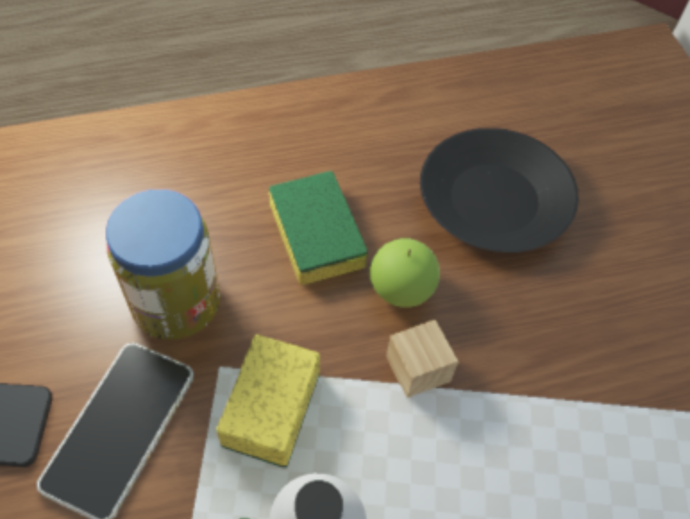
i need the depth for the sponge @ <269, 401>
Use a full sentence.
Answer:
The z-distance from the camera to the sponge @ <269, 401> is 61.1 cm.
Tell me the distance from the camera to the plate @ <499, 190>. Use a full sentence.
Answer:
The estimated depth of the plate @ <499, 190> from the camera is 78.0 cm.
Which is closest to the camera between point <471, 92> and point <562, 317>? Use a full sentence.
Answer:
Between point <471, 92> and point <562, 317>, the one that comes first in depth is point <562, 317>.
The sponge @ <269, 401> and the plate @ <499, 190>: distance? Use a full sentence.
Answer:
The 3D distance between the sponge @ <269, 401> and the plate @ <499, 190> comes to 33.0 cm.
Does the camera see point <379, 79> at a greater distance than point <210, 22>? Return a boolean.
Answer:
False
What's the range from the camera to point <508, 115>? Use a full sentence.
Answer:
The distance between the camera and point <508, 115> comes out to 84.1 cm.
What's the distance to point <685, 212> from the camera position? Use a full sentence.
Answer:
Point <685, 212> is at a depth of 77.9 cm.
